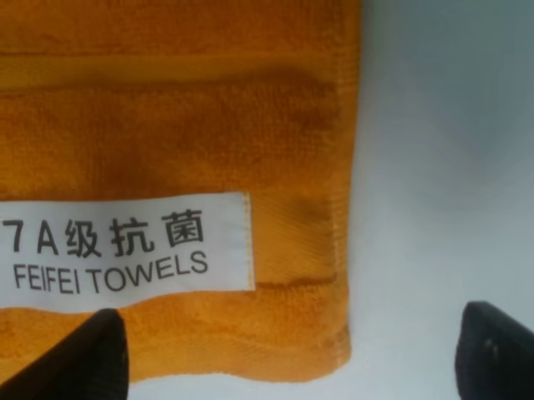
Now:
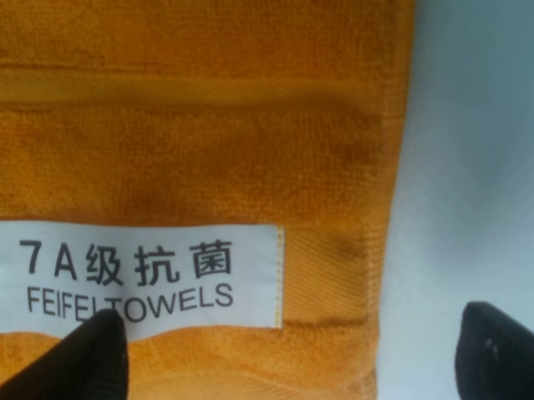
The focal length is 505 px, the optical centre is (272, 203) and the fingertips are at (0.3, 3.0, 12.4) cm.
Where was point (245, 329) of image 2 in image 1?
[221, 294]
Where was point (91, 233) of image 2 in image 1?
[68, 209]
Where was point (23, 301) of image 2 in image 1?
[11, 278]
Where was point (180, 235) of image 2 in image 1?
[151, 207]
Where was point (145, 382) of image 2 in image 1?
[132, 349]
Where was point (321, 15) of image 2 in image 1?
out of view
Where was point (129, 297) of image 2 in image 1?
[108, 268]
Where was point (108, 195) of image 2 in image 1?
[82, 173]
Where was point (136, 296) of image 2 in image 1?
[115, 267]
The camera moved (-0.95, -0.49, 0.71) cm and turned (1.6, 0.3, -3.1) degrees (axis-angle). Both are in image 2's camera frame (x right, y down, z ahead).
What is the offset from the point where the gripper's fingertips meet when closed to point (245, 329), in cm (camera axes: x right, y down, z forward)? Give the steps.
Same point in image 1: (221, 294)
Lens distortion: small
With the camera's turn undone = (221, 294) rotated by (-1.6, -0.3, 3.1) degrees = (213, 306)
Parallax in x = 213 - 245 = -32 px
Pixels from centre = 213 - 272 = -59 px
Depth = (focal length * move right - pixels from centre * move ahead) / parallax = (505 * (-0.95) - (-59) * 0.71) / (-32) = (-479.75 - (-41.89)) / (-32) = -437.86 / (-32) = 13.7 cm
Right of the camera = (x - centre x) * depth / focal length = (245 - 272) * 13.7 / 505 = -0.7 cm
Down from the camera = (y - centre y) * depth / focal length = (329 - 203) * 13.7 / 505 = 3.4 cm
From the fingertips = (right, down, depth) - fingertips = (-0.7, 3.4, 13.7) - (0.3, 3.0, 12.4) = (-1.0, 0.4, 1.3) cm
Between the fingers? maybe
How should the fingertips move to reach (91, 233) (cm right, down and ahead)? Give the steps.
Same point in image 1: (68, 209)
Lens distortion: small
With the camera's turn undone = (68, 209) rotated by (-1.6, -0.3, 3.1) degrees = (64, 212)
Parallax in x = 64 - 91 = -27 px
Pixels from centre = 64 - 272 = -208 px
Depth = (focal length * move right - pixels from centre * move ahead) / parallax = (505 * (-0.95) - (-208) * 0.71) / (-27) = (-479.75 - (-147.68)) / (-27) = -332.07 / (-27) = 12.3 cm
Right of the camera = (x - centre x) * depth / focal length = (91 - 272) * 12.3 / 505 = -4.4 cm
Down from the camera = (y - centre y) * depth / focal length = (233 - 203) * 12.3 / 505 = 0.7 cm
From the fingertips = (right, down, depth) - fingertips = (-4.4, 0.7, 12.3) - (0.3, 3.0, 12.4) = (-4.7, -2.3, -0.1) cm
Between the fingers? no
